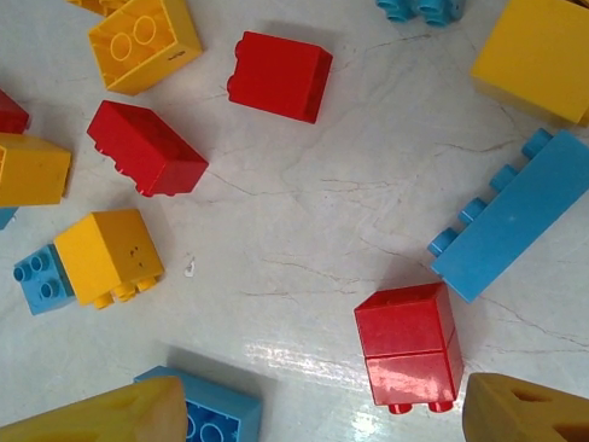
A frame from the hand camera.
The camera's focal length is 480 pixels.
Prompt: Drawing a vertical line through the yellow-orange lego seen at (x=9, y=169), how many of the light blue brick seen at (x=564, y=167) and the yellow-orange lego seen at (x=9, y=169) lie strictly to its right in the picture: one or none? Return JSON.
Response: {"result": "one"}

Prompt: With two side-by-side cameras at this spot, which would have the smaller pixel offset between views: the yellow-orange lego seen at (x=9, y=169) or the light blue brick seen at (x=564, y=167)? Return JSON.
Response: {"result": "the yellow-orange lego"}

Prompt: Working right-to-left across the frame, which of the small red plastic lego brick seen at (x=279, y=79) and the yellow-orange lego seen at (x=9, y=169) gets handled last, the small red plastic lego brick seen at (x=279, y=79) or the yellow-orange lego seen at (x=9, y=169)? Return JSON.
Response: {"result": "the yellow-orange lego"}

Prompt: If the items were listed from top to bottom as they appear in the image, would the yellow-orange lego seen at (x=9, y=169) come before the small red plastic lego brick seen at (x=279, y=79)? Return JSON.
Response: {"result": "no"}

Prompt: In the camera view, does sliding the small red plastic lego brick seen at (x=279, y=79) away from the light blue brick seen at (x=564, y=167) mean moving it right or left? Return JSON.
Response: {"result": "left"}

